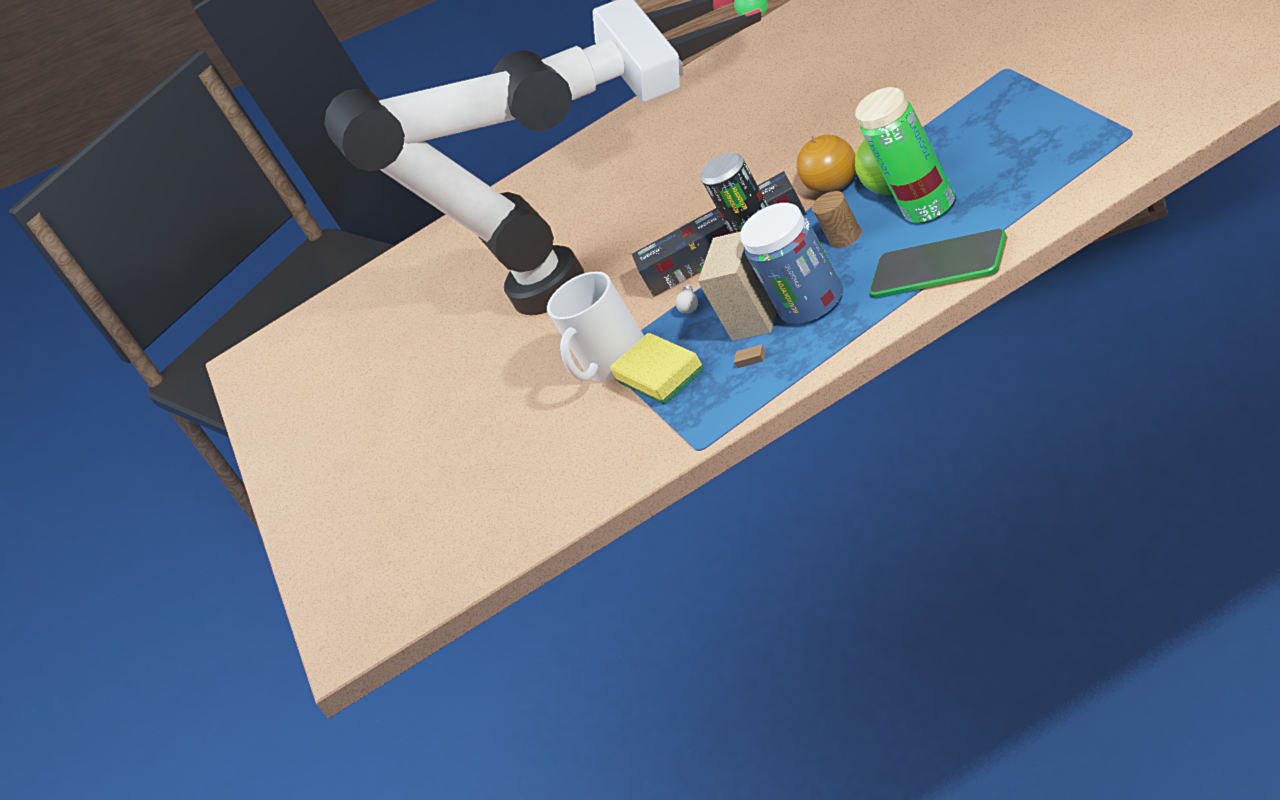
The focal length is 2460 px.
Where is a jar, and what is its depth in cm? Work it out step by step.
Position in the image: (905, 155)
Opposite edges: (873, 92), (936, 218)
Size in pixels = sqrt((936 - 873)^2 + (218 - 92)^2) = 141 px
Real size ≈ 15.7 cm
Depth = focal length * real size / size in pixels = 2460 * 15.7 / 141 = 273.9 cm
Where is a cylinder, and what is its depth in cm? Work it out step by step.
Position in the image: (836, 219)
Opposite edges: (824, 195), (850, 244)
Size in pixels = sqrt((850 - 824)^2 + (244 - 195)^2) = 55 px
Real size ≈ 6.1 cm
Depth = focal length * real size / size in pixels = 2460 * 6.1 / 55 = 272.8 cm
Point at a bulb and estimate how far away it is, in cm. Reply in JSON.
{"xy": [687, 300], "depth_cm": 278.4}
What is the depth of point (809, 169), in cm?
281.8
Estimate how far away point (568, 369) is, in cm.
272.7
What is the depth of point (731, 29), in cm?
289.7
